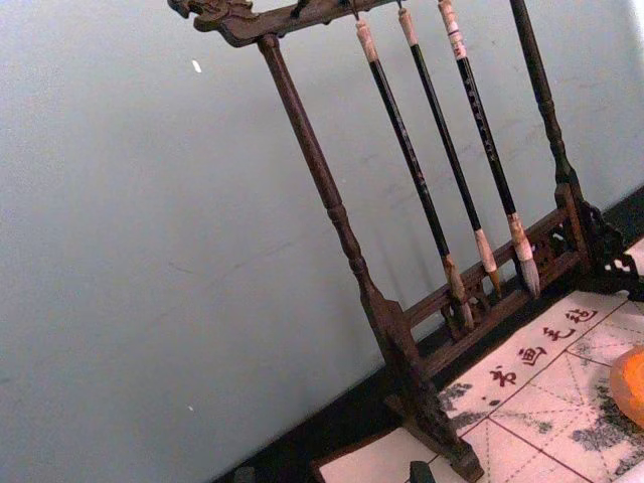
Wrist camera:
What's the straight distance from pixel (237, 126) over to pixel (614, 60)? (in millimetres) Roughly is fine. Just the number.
484
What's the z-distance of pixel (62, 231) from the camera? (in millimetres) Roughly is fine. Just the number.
315
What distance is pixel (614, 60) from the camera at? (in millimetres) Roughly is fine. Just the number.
497
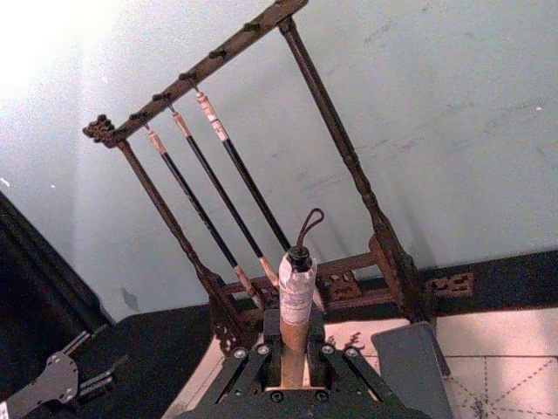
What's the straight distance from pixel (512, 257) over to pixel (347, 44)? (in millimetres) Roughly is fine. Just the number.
304
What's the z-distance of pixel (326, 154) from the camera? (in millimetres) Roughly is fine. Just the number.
438
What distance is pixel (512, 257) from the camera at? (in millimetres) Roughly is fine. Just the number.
391
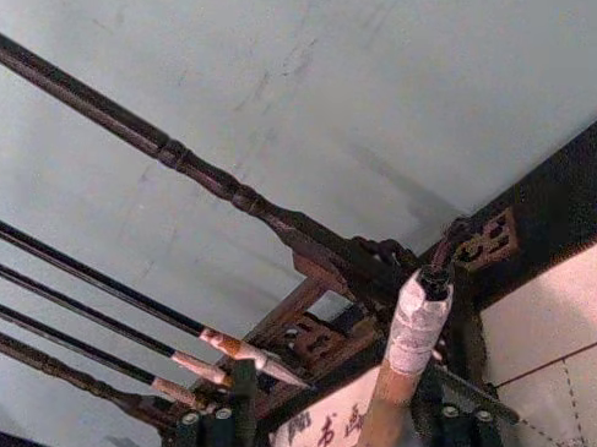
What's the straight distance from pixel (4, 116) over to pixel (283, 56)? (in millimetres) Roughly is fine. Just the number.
234
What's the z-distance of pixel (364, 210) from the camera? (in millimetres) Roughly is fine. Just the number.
383
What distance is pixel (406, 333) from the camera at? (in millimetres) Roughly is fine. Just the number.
139
